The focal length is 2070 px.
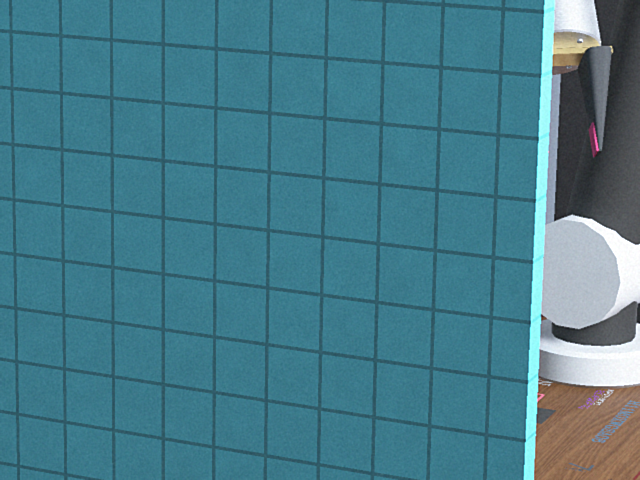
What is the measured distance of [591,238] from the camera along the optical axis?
1952 millimetres

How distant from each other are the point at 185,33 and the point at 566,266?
0.699 m

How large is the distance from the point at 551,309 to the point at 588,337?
46mm

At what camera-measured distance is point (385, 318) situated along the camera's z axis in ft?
4.459

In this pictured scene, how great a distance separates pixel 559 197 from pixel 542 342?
173.3 cm

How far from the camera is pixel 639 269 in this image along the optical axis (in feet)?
6.485

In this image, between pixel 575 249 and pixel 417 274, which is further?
pixel 575 249

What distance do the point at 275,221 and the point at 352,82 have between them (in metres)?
0.112

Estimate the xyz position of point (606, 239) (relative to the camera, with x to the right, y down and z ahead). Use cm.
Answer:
(27.0, 0.0, 194.5)

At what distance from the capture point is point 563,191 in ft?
12.173

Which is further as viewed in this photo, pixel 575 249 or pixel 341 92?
pixel 575 249

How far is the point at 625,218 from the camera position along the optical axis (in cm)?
196.0

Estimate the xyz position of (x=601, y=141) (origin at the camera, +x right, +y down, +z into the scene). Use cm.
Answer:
(23.2, -8.1, 170.5)

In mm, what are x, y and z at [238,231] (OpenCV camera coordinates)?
(-55, -6, 1390)

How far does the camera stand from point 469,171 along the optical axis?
1.313 meters

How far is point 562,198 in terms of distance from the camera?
3714mm

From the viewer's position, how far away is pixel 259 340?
1.401 meters

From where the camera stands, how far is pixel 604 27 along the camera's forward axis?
361.6 cm

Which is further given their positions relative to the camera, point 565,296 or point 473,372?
point 565,296

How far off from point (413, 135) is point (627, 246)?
68.6 cm

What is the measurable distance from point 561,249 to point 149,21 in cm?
69.9
